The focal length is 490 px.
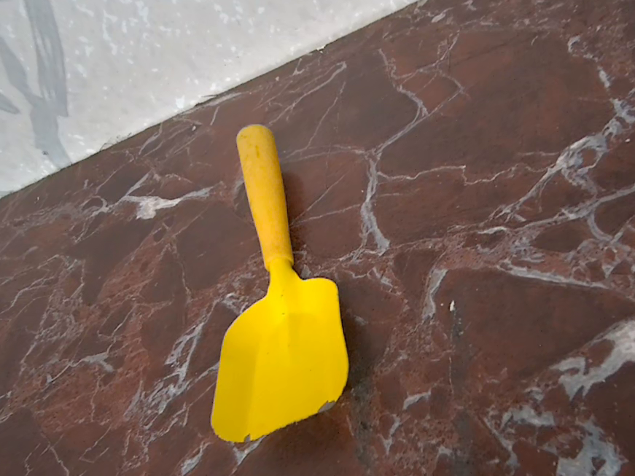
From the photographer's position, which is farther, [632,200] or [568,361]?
[632,200]

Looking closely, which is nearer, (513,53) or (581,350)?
(581,350)

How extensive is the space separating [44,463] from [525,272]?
28.5 centimetres

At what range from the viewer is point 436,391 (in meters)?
0.222

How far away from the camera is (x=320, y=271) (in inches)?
11.61

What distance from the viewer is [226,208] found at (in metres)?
0.366

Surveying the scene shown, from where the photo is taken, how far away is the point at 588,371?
0.196 m

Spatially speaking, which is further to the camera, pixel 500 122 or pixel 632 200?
pixel 500 122

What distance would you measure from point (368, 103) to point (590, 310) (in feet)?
0.720

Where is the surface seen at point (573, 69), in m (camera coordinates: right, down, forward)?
(0.166, -0.102, 0.303)

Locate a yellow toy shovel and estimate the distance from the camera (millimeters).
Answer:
(283, 320), 274 millimeters

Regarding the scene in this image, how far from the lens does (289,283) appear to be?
289 millimetres

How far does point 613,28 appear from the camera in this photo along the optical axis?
0.309 m

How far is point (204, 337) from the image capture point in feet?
0.999

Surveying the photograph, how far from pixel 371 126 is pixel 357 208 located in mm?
70

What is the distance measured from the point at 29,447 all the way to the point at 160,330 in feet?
0.309

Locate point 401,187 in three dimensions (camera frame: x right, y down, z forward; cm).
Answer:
(5.4, -2.9, 30.7)

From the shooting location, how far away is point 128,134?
51.8 centimetres
